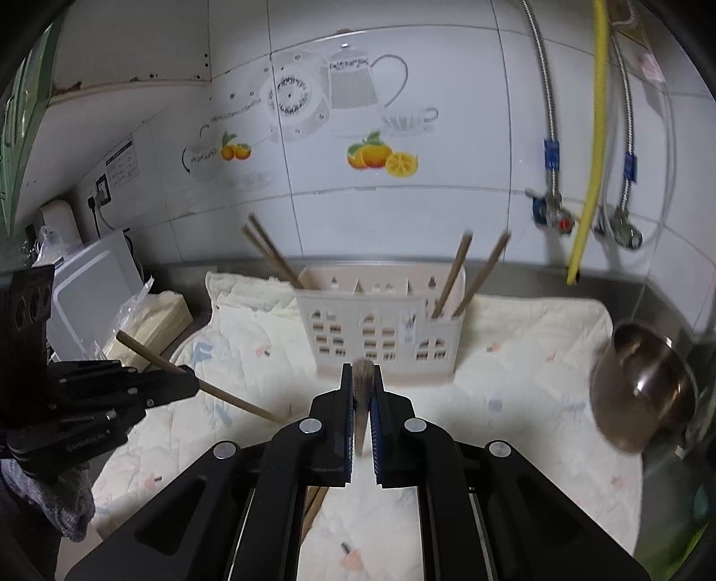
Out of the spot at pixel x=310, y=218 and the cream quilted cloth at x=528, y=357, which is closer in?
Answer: the cream quilted cloth at x=528, y=357
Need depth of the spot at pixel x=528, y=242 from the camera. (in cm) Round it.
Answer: ~35 centimetres
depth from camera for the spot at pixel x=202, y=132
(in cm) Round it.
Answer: ~37 centimetres
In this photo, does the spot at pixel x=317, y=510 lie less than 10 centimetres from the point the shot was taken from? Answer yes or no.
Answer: no
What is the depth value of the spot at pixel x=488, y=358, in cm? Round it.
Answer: ~37 centimetres
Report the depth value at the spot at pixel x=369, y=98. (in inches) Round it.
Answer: ~12 inches
